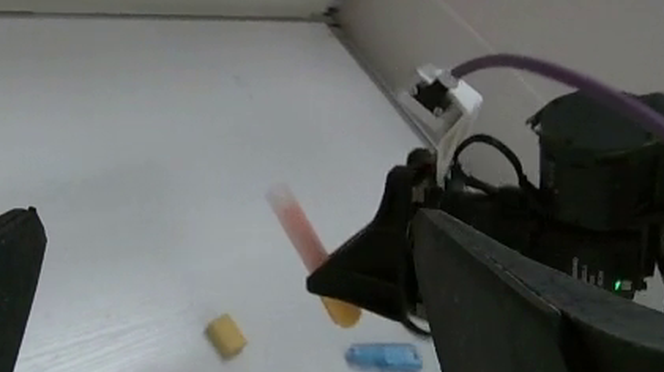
| the tiny yellow block left/right of gripper | Left. |
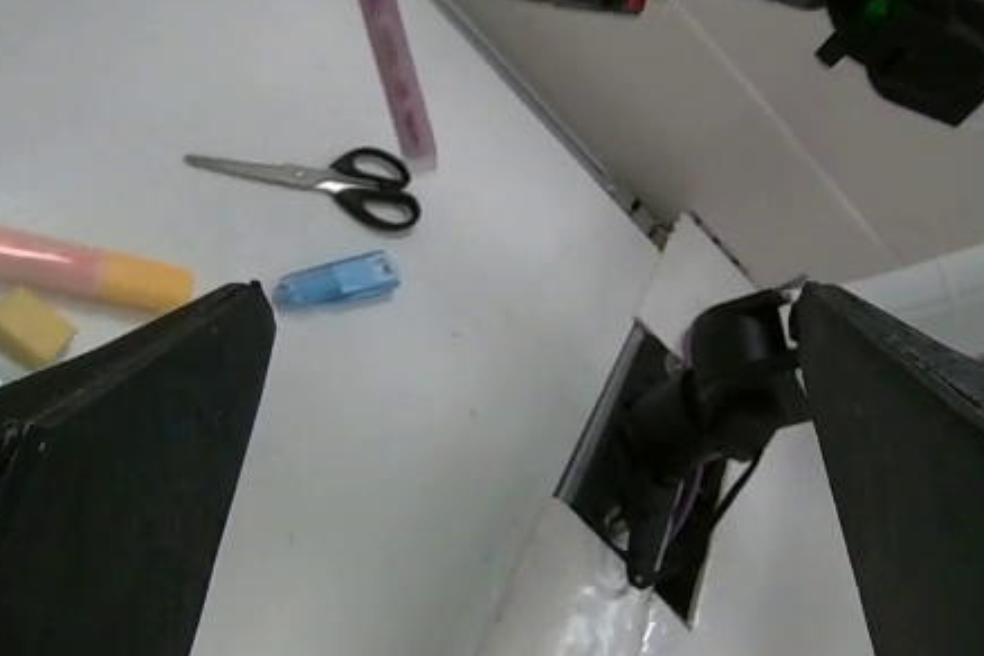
| the tiny yellow-orange block left/right of gripper | Left. |
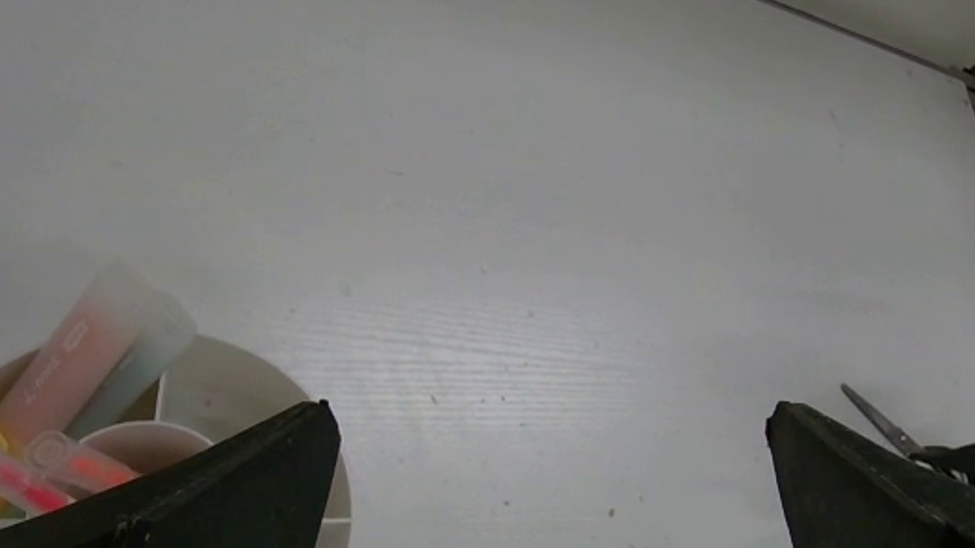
| the round cup at pixel [149, 446] left/right of gripper | Left. |
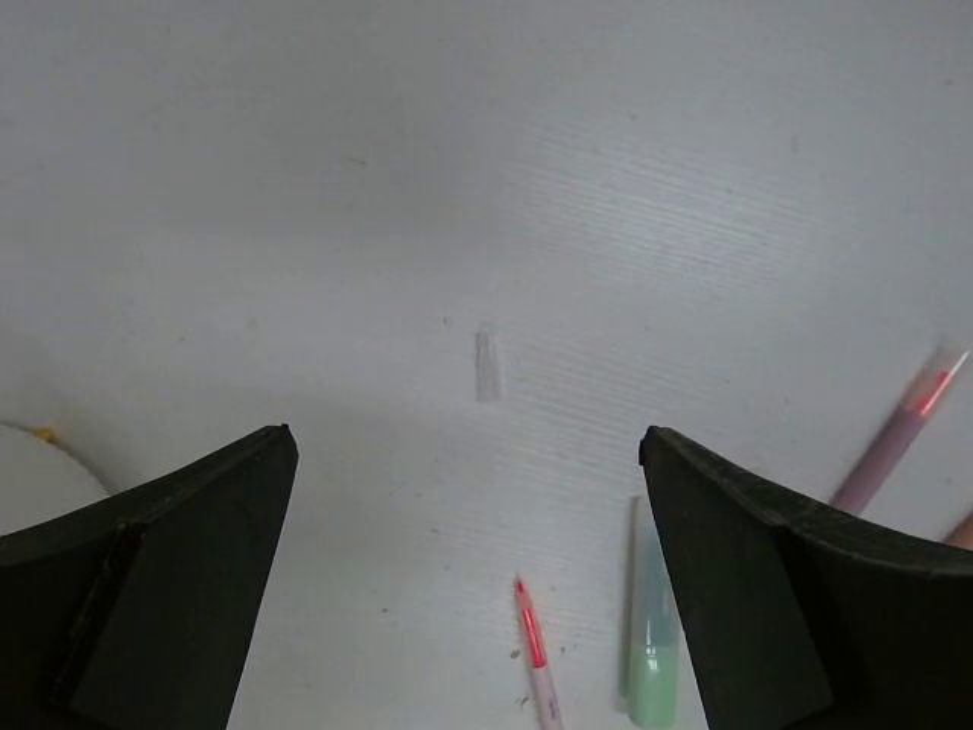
| the green marker left/right of gripper | Right. |
